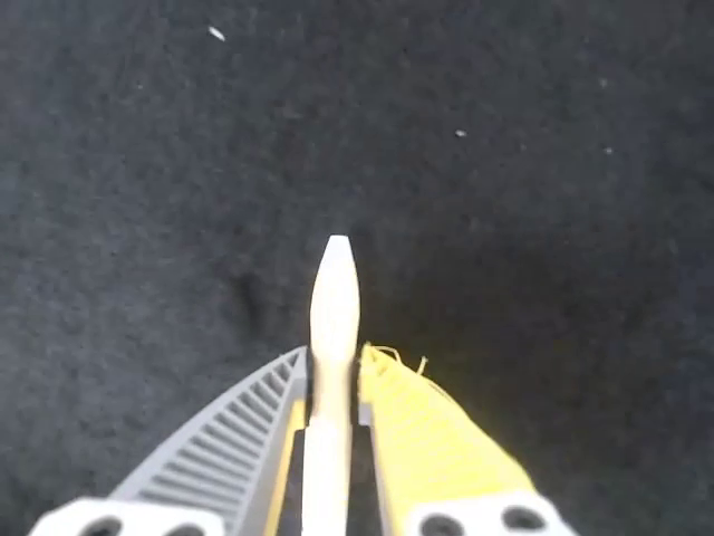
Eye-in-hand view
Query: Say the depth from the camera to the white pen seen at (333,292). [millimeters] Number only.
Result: 137
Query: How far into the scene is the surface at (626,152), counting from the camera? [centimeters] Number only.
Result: 13.0
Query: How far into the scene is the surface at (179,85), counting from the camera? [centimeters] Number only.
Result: 16.2
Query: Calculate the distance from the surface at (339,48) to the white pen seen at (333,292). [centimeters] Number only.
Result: 6.9
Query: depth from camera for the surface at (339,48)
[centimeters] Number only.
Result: 14.4
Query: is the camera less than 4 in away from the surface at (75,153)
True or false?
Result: false
